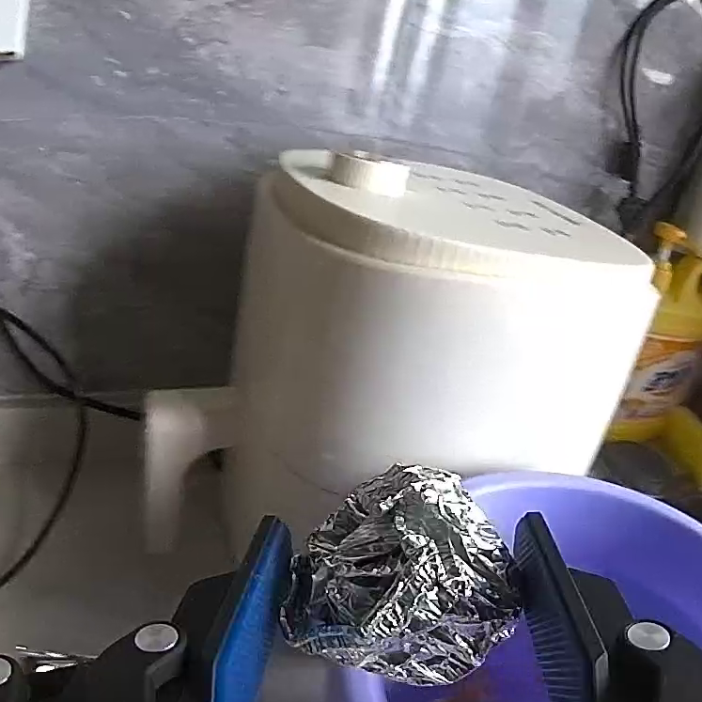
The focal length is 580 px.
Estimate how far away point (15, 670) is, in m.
0.065
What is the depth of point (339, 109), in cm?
37.2
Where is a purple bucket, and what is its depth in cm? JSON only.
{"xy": [683, 576], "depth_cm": 24.0}
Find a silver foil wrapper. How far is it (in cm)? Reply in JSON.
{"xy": [401, 588], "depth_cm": 10.1}
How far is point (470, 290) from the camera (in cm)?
21.1
